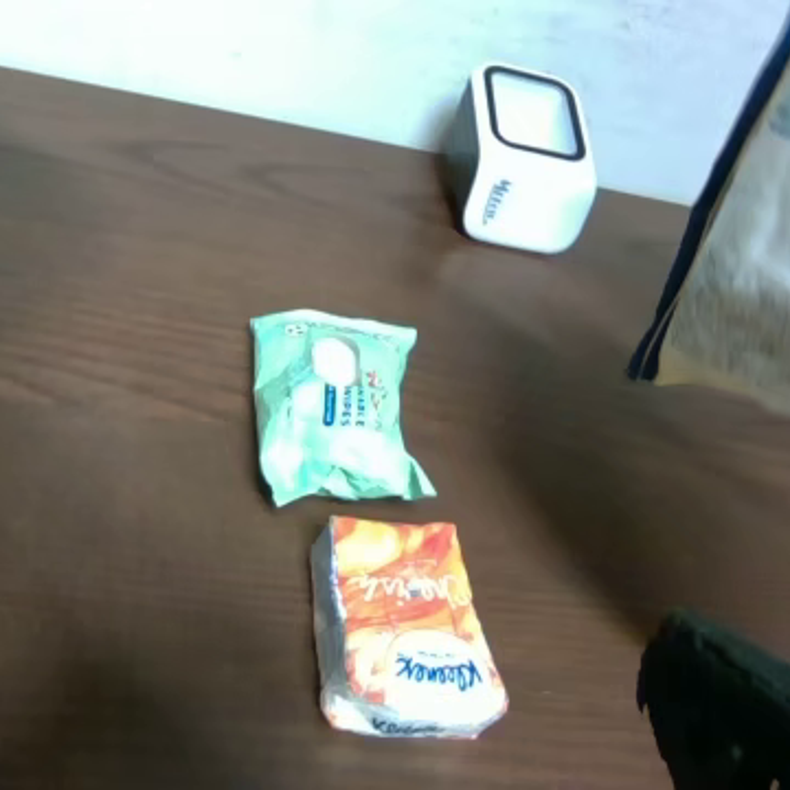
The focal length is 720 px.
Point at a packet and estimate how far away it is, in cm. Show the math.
Position in the image: (330, 360)
Opposite edges: (255, 410), (398, 402)
Apparent size = √((398 − 255)² + (410 − 402)²) = 143 px
Physical size ≈ 6.2 cm
Depth = focal length × physical size / apparent size = 720 × 6.2 / 143 = 31.2 cm
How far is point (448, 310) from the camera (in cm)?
43.1
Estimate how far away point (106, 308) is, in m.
0.357
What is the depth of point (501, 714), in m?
0.229
